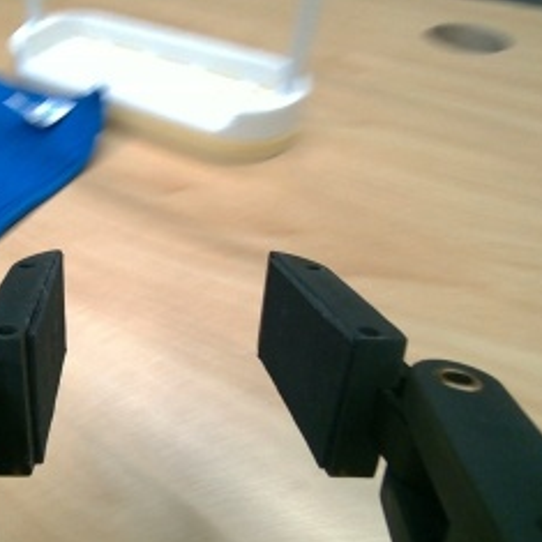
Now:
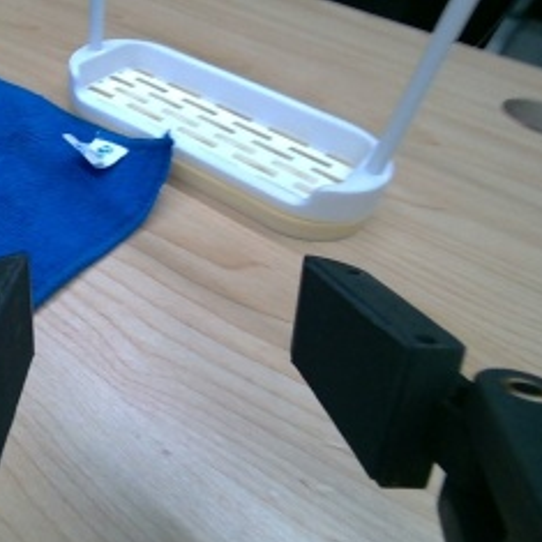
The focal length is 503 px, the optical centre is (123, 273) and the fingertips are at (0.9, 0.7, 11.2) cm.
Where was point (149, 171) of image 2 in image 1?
[89, 122]
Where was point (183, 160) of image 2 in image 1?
[119, 107]
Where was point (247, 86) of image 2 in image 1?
[178, 36]
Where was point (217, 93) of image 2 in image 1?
[158, 46]
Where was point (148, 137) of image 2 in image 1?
[85, 93]
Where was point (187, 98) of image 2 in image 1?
[129, 54]
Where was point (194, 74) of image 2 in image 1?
[131, 34]
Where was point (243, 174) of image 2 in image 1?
[172, 111]
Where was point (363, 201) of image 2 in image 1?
[282, 118]
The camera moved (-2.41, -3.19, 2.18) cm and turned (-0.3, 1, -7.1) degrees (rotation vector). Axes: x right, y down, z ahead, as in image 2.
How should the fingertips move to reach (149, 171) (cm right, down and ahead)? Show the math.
Match in image 1: (89, 122)
Lens distortion: small
Corrected for the turn = (89, 122) rotated by (0.3, -1, 7.1) degrees = (99, 115)
Shift in y = 115 − 171 = -56 px
Pixels from centre = 115 − 273 = -158 px
Depth = (focal length × move down − pixels from centre × move ahead) ÷ shift = (503 × (-3.19) − (-158) × 2.18) ÷ (-56) = (-1604.57 − (-344.44)) ÷ (-56) = -1260.13 ÷ (-56) = 22.5 cm
Right of the camera = (x − centre x) × depth ÷ focal length = (149 − 123) × 22.5 ÷ 503 = 1.2 cm
Down from the camera = (y − centre y) × depth ÷ focal length = (171 − 273) × 22.5 ÷ 503 = -4.6 cm
Offset = (right, down, depth) − fingertips = (1.2, -4.6, 22.5) − (0.9, 0.7, 11.2) = (0.3, -5.3, 11.3) cm
Would closing now pinch that exact spot? no
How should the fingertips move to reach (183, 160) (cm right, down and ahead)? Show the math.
Match in image 1: (119, 107)
Lens distortion: small
Corrected for the turn = (119, 107) rotated by (0.3, -1, 7.1) degrees = (131, 104)
Shift in y = 104 − 160 = -56 px
Pixels from centre = 104 − 273 = -169 px
Depth = (focal length × move down − pixels from centre × move ahead) ÷ shift = (503 × (-3.19) − (-169) × 2.18) ÷ (-56) = (-1604.57 − (-368.42)) ÷ (-56) = -1236.15 ÷ (-56) = 22.1 cm
Right of the camera = (x − centre x) × depth ÷ focal length = (183 − 123) × 22.1 ÷ 503 = 2.6 cm
Down from the camera = (y − centre y) × depth ÷ focal length = (160 − 273) × 22.1 ÷ 503 = -5.0 cm
Offset = (right, down, depth) − fingertips = (2.6, -5.0, 22.1) − (0.9, 0.7, 11.2) = (1.7, -5.7, 10.9) cm
Would closing now pinch that exact spot? no
